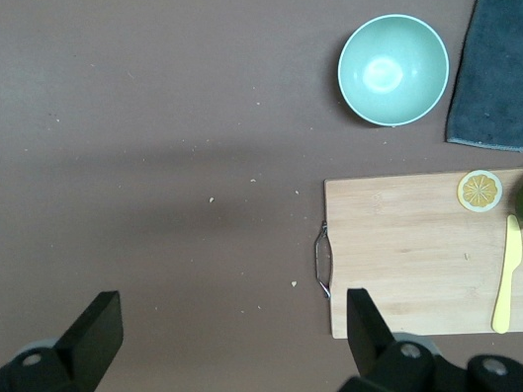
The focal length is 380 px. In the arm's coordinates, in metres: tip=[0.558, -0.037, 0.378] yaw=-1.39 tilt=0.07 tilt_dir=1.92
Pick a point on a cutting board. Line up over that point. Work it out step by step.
Cutting board: pixel (426, 256)
Going straight down, the gripper lands at: (268, 164)
Offset right in the image ≈ 0.221 m
Offset up in the image ≈ -0.128 m
Image right, in the arm's axes = (cos(yaw), sin(yaw)) = (cos(-1.39), sin(-1.39)) = (0.180, -0.984)
Image up, in the arm's axes = (-sin(yaw), cos(yaw)) = (0.984, 0.180)
Move = offset right * image right + offset up * image up = 0.221 * (0.180, -0.984) + (-0.128) * (0.984, 0.180) = (-0.086, -0.241) m
Goal = tip + move = (0.558, -0.037) + (-0.086, -0.241) = (0.472, -0.278) m
Distance to move = sqrt((-0.086)^2 + (-0.241)^2) = 0.256 m
Already lined up (within 0.02 m)? 0.256 >= 0.02, so no
